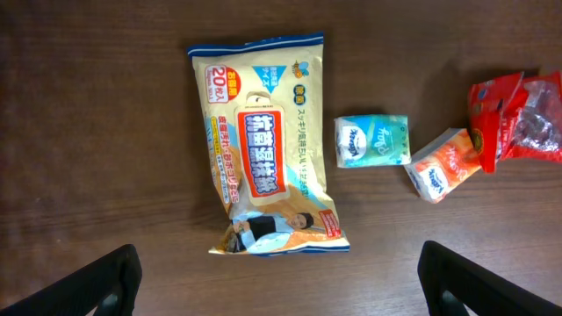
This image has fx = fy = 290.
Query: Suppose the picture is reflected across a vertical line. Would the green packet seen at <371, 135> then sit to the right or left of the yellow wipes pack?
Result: left
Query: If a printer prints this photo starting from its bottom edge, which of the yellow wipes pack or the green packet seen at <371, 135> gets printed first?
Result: the green packet
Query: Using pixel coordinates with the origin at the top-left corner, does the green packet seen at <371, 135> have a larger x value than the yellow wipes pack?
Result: yes
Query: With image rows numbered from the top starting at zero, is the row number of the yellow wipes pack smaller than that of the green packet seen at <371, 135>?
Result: yes
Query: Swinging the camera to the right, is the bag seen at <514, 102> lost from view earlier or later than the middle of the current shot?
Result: later
